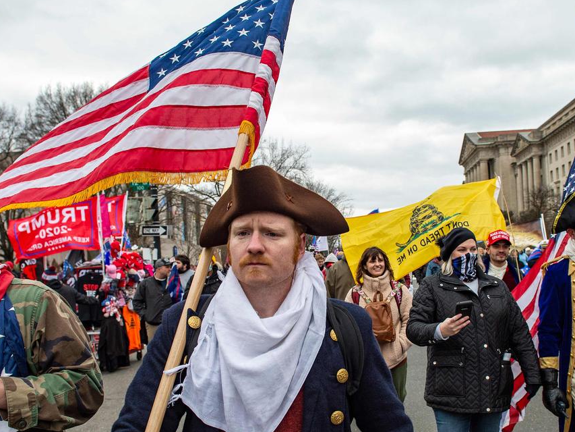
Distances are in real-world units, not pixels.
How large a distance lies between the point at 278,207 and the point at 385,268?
4082 mm

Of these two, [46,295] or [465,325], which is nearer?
[46,295]

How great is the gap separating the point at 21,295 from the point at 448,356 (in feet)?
9.48

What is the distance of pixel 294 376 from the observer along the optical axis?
6.64 feet

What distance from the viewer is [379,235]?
8.49m

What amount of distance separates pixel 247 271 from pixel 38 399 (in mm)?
1100

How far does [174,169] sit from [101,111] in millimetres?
1096

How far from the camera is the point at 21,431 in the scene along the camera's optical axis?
2.55m

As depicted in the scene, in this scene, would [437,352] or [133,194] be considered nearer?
[437,352]

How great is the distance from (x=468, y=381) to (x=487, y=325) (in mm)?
427

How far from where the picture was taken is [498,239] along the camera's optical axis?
22.3 feet

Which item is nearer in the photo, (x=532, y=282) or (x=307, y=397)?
(x=307, y=397)

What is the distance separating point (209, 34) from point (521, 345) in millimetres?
3137

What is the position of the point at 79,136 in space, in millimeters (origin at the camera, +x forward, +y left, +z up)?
(4314, 1528, 584)

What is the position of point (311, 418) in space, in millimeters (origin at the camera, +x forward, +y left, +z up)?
(2002, -82, -701)

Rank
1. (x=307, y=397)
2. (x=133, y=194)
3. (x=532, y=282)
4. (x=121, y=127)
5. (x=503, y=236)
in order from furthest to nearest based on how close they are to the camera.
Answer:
(x=133, y=194) → (x=503, y=236) → (x=532, y=282) → (x=121, y=127) → (x=307, y=397)

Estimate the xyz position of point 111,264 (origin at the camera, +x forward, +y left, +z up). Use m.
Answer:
(12.06, 3.62, -1.01)

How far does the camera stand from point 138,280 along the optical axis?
41.6 feet

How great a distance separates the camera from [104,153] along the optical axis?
390cm

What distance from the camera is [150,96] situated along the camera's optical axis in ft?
12.9

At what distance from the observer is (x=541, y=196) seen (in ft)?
237

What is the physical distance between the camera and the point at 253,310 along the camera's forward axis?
6.87ft

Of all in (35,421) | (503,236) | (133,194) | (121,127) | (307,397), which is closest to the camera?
(307,397)
